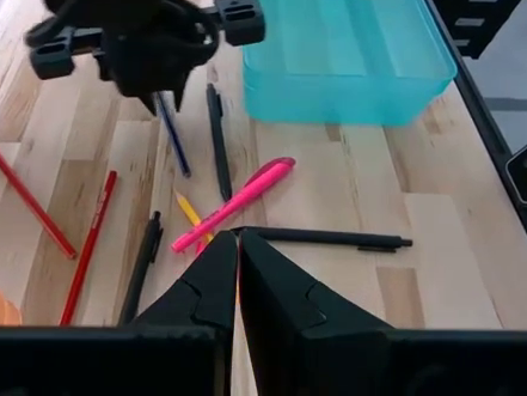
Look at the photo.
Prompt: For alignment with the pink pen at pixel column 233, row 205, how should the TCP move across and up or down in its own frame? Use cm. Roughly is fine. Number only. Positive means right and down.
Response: [1, 7]

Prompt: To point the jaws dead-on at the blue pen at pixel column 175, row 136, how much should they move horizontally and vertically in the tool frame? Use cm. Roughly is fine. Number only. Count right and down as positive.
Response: [-4, 3]

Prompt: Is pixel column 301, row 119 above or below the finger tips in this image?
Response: above

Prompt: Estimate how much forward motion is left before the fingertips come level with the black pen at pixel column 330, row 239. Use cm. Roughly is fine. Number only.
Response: 18

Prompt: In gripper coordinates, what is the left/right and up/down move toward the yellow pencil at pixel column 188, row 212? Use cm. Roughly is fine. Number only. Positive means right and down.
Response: [-3, 8]

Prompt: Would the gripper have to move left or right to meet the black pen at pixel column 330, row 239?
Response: right

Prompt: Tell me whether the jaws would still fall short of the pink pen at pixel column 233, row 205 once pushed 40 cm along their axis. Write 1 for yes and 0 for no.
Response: 0

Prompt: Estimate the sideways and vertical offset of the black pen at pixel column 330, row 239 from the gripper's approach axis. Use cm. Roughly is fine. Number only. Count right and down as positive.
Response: [9, 9]

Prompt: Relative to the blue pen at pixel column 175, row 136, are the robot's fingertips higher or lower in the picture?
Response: lower

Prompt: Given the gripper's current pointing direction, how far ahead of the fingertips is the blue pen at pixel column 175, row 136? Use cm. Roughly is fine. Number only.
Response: 27

